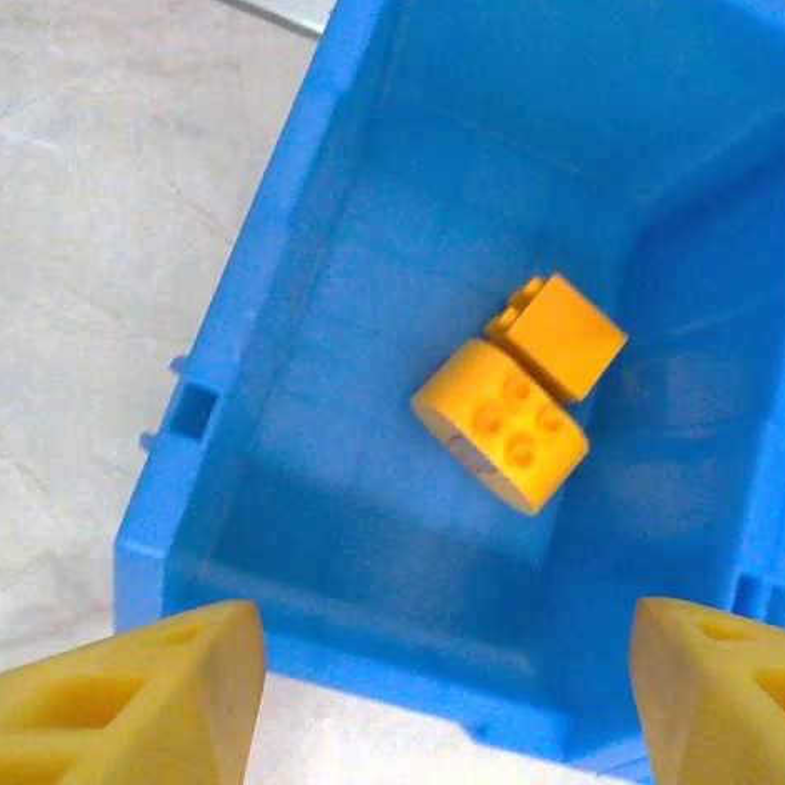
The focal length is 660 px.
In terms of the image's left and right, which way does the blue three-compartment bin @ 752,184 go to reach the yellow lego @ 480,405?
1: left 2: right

1

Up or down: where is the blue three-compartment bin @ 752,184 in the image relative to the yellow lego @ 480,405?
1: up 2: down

1

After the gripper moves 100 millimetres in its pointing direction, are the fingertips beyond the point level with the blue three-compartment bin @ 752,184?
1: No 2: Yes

1

